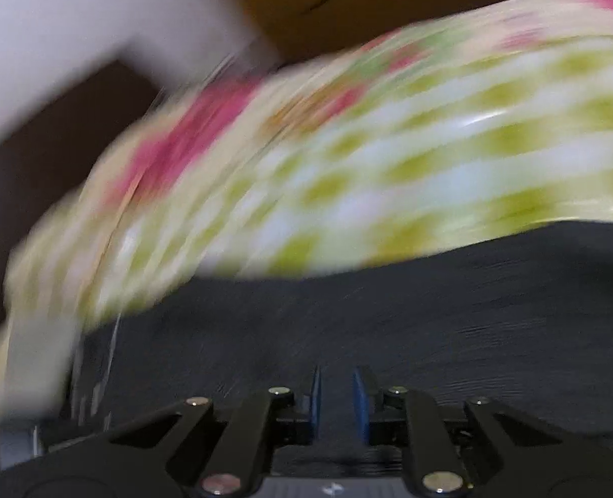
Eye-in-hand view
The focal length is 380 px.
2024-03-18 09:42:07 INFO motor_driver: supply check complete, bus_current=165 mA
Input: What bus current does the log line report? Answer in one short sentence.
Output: The log line reports a bus current of 165 mA.
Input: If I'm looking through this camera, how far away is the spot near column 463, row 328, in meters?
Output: ~0.225 m
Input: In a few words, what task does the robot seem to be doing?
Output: Possibly handling cloth or fabric
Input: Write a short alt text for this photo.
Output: Blurry gripper view of patterned and dark material
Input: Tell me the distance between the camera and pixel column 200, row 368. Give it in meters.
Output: ~0.334 m
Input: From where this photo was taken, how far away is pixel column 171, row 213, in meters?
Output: ~0.737 m
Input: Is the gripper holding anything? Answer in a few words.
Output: Nothing visible between its fingers
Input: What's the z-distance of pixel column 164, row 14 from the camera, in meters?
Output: ~1.750 m
